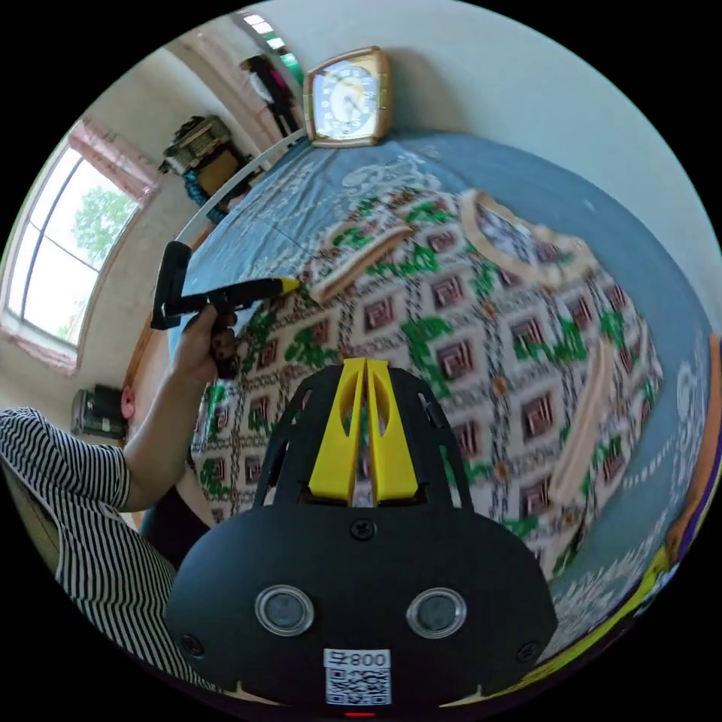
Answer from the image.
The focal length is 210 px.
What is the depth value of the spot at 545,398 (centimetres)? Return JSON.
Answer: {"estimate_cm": 22.1}
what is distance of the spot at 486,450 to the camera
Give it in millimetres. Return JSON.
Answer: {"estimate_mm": 233}
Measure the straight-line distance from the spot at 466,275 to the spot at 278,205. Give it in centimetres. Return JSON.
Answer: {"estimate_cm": 69.1}
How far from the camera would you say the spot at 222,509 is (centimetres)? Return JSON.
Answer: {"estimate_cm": 32.9}
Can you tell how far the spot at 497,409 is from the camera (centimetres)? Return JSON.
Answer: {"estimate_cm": 24.2}
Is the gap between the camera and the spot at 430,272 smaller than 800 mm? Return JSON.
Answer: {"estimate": true}
